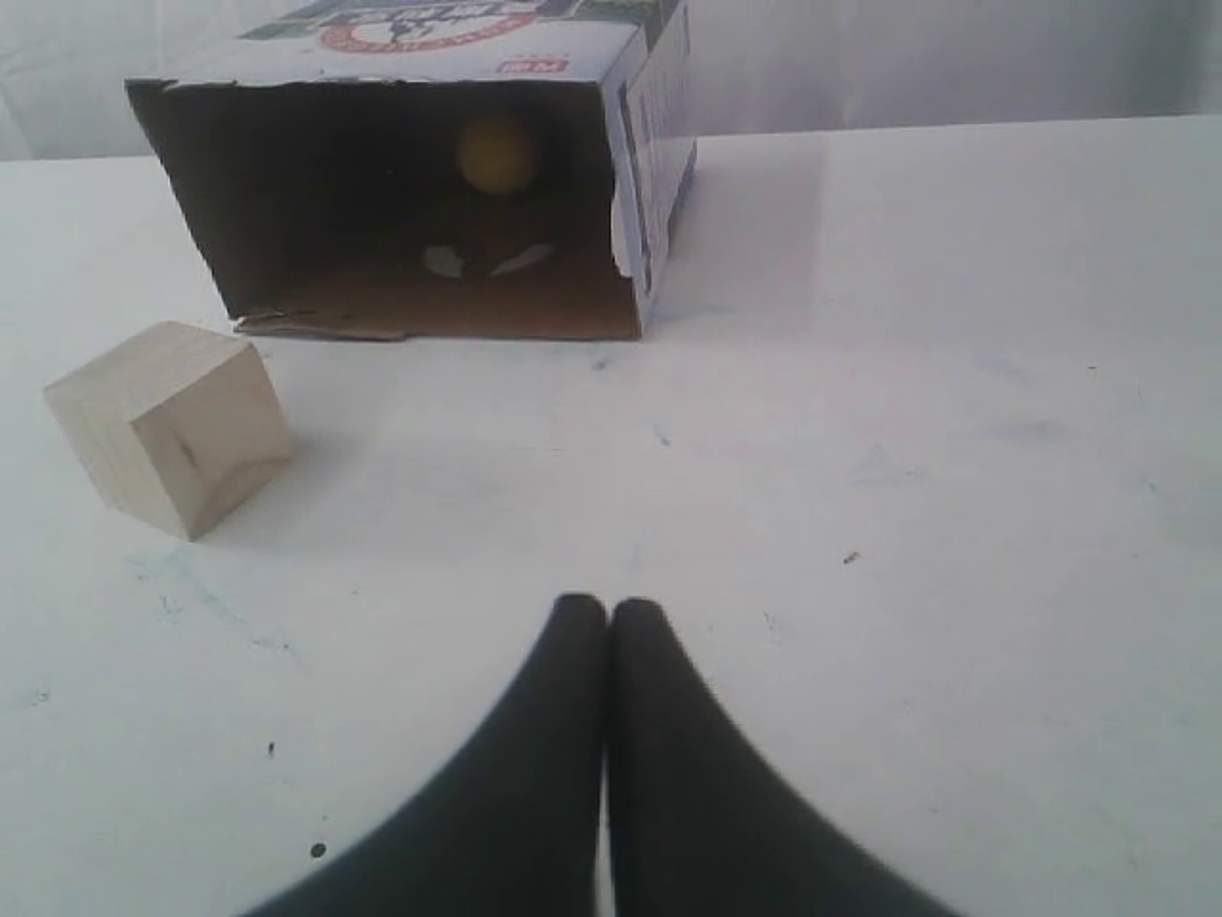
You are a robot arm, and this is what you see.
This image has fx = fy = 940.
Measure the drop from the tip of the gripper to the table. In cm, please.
Approx. 15.5 cm
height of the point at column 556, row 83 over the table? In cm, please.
Approx. 13.1 cm
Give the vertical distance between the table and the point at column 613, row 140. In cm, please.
Approx. 10.5 cm
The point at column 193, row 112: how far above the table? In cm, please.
Approx. 11.9 cm
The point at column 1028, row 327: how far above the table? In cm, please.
Approx. 0.0 cm
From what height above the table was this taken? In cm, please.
Approx. 25.0 cm
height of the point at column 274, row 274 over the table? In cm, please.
Approx. 1.8 cm
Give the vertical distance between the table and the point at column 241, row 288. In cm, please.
Approx. 2.3 cm
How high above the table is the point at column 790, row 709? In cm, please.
Approx. 0.0 cm
